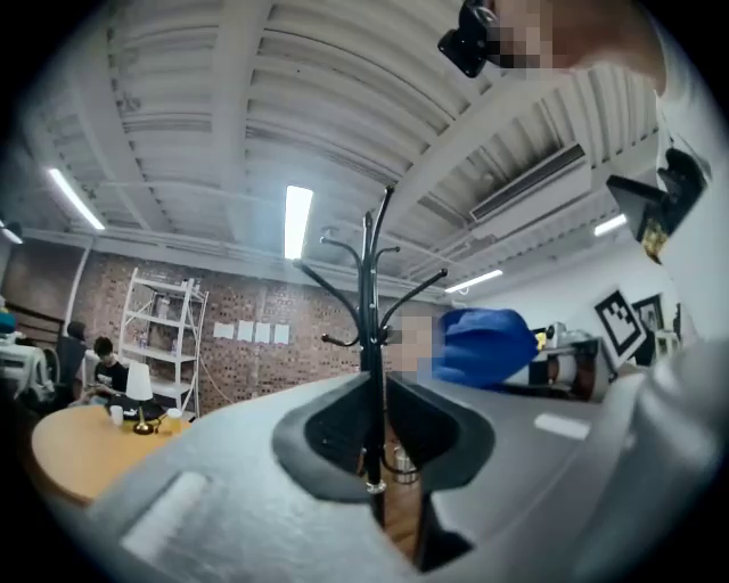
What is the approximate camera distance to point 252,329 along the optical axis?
2.059 meters

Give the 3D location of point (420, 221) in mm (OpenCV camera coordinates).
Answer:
(673, -878, 2072)

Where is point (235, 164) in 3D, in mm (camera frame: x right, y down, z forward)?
(-1093, -1031, 1013)

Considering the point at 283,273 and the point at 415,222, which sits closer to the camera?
the point at 415,222

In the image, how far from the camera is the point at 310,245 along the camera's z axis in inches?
99.64

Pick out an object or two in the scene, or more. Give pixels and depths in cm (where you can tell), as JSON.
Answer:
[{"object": "pole", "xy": [367, 308], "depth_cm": 39.9}, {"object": "cloth", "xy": [483, 342]}]

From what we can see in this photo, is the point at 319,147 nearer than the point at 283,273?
Yes

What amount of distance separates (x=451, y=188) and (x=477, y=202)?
1.388ft

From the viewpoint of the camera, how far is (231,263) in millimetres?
2109

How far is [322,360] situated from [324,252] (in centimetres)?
170.5

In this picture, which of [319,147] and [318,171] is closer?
[319,147]

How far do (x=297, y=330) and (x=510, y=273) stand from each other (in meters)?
3.995

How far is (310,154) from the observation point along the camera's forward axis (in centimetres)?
120.6

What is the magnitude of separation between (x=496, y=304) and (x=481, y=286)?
569 mm

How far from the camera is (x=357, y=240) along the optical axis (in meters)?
2.300

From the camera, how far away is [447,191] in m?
1.606

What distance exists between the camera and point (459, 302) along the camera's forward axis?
3907 millimetres

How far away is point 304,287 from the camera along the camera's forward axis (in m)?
2.599
